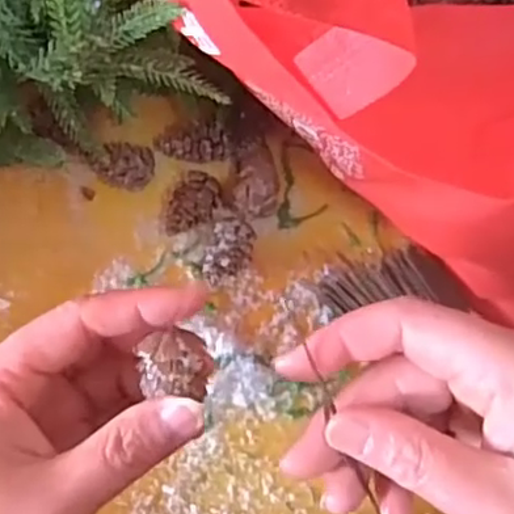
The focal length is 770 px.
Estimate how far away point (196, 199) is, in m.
0.370
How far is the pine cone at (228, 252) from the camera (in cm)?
37.2
